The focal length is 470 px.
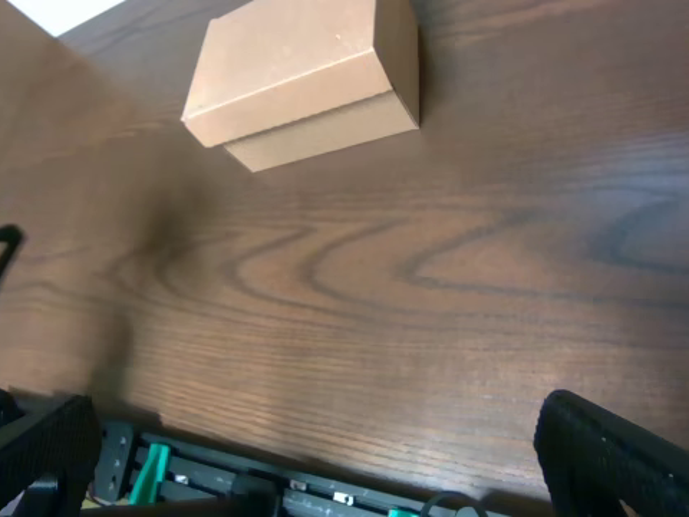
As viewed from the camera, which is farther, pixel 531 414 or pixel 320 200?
pixel 320 200

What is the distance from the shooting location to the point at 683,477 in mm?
65

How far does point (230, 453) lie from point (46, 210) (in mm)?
553

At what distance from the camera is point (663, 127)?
1.086ft

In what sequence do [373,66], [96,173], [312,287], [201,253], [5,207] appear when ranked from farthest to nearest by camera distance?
[5,207] → [96,173] → [201,253] → [312,287] → [373,66]

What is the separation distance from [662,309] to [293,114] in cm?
30.2

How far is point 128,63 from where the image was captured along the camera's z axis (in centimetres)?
75.9

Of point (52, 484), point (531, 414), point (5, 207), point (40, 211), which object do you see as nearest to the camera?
point (52, 484)

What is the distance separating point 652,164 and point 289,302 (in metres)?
0.296

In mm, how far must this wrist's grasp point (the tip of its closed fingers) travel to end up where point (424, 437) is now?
261

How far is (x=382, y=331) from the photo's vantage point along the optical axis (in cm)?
37.4

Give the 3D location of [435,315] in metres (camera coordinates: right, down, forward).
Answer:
(0.068, 0.043, 0.358)

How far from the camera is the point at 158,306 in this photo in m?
0.507

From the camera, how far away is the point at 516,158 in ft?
1.223

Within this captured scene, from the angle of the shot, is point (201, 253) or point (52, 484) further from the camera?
point (201, 253)

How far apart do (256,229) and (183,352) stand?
147mm

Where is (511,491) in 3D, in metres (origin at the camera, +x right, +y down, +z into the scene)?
(0.103, 0.145, 0.295)

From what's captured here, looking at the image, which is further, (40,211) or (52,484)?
(40,211)

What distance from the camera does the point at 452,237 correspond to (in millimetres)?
375

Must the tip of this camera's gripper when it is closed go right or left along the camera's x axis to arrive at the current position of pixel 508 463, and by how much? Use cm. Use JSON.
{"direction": "right", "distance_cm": 11.0}

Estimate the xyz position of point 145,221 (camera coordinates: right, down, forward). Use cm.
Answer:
(-25.3, -4.7, 57.5)

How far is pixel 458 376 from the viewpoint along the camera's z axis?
33.4 centimetres

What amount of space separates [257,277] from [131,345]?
0.180 meters

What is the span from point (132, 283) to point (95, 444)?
495 millimetres

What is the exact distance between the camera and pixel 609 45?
37.1 cm

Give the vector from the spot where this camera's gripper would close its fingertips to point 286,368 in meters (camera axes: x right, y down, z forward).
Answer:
(-0.044, 0.061, 0.307)

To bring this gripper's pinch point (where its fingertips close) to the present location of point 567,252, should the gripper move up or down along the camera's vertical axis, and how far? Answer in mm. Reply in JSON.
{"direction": "up", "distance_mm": 39}
